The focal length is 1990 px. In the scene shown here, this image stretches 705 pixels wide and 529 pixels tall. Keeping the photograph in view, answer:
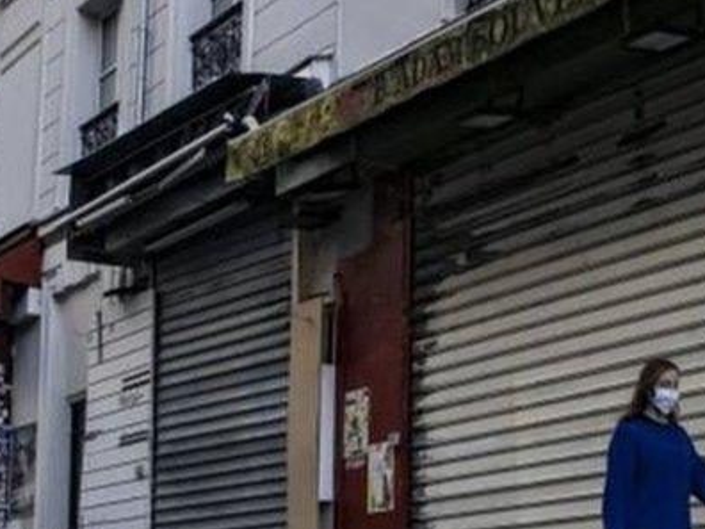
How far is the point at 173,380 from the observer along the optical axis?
15.1 m

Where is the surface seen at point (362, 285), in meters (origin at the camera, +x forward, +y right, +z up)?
(12.71, 0.06, -0.14)

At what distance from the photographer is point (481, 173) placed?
38.3 ft

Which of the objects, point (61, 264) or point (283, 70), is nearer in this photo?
point (283, 70)

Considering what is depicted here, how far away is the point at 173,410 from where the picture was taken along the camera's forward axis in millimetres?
15027

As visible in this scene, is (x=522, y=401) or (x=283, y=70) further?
(x=283, y=70)

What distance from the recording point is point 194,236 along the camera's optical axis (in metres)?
14.8

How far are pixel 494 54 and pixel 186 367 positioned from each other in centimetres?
564

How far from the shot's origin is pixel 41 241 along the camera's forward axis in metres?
17.6

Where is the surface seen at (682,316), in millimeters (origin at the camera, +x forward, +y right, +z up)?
(9951, 1612, -254)

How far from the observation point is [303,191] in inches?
506

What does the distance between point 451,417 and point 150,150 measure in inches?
179

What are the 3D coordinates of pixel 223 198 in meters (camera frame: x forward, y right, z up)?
(13.89, -0.90, 0.46)

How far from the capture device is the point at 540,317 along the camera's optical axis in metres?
11.0

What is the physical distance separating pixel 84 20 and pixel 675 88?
917cm

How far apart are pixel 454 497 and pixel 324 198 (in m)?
2.40

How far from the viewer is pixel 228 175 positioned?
12502mm

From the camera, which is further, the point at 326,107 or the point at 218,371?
the point at 218,371

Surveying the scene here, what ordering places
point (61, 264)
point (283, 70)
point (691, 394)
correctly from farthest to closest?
point (61, 264) → point (283, 70) → point (691, 394)

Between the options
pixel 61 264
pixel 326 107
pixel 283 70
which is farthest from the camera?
pixel 61 264

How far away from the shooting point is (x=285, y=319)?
1370 cm

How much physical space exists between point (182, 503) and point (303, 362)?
85.6 inches

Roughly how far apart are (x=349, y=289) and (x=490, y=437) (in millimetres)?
1904
